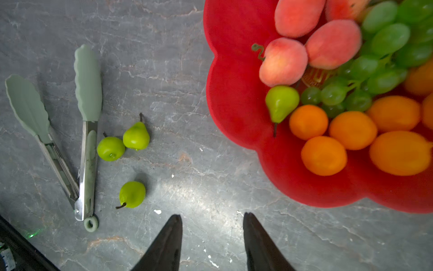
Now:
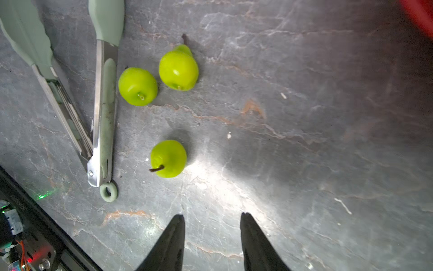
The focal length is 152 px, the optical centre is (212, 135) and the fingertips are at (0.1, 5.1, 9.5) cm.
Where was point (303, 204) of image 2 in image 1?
[220, 217]
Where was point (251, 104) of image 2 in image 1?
[183, 155]
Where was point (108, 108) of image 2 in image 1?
[90, 162]
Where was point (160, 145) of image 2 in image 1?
[126, 186]
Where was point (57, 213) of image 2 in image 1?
[46, 248]
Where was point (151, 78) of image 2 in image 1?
[120, 142]
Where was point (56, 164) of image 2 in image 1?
[48, 206]
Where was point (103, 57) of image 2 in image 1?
[87, 131]
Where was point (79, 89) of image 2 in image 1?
[69, 148]
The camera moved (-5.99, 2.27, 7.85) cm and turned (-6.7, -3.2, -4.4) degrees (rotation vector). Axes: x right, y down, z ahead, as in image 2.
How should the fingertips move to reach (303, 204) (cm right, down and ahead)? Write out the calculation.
Match in image 1: (220, 217)
Lens distortion: small
Without the rotation = (220, 217) rotated by (6.7, 3.2, 4.4) degrees = (223, 196)
Shift in x = 223 - 303 = -80 px
Pixels from centre = 223 - 212 = 11 px
Depth = (focal length · move right - pixels from centre · move ahead) / shift = (152 · (-5.99) - 11 · 7.85) / (-80) = (-910.48 - 86.35) / (-80) = -996.83 / (-80) = 12.5 cm
Right of the camera ≈ 7.5 cm
Down from the camera ≈ 5.3 cm
From the fingertips = (right, down, depth) - fingertips = (7.5, 5.3, 12.5) - (0.1, 5.1, 9.5) = (7.4, 0.2, 3.0) cm
Between the fingers? no
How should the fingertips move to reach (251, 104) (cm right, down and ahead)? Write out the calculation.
Match in image 1: (183, 155)
Lens distortion: small
Without the rotation = (183, 155) rotated by (6.7, 3.2, 4.4) degrees = (191, 135)
Shift in x = 191 - 251 = -60 px
Pixels from centre = 191 - 212 = -21 px
Depth = (focal length · move right - pixels from centre · move ahead) / shift = (152 · (-5.99) - (-21) · 7.85) / (-60) = (-910.48 - (-164.85)) / (-60) = -745.63 / (-60) = 12.4 cm
Right of the camera = (x - centre x) · depth / focal length = (251 - 212) · 12.4 / 152 = 3.2 cm
Down from the camera = (y - centre y) · depth / focal length = (104 - 135) · 12.4 / 152 = -2.5 cm
From the fingertips = (right, down, depth) - fingertips = (3.2, -2.5, 12.4) - (0.1, 5.1, 9.5) = (3.1, -7.6, 2.9) cm
Between the fingers? no
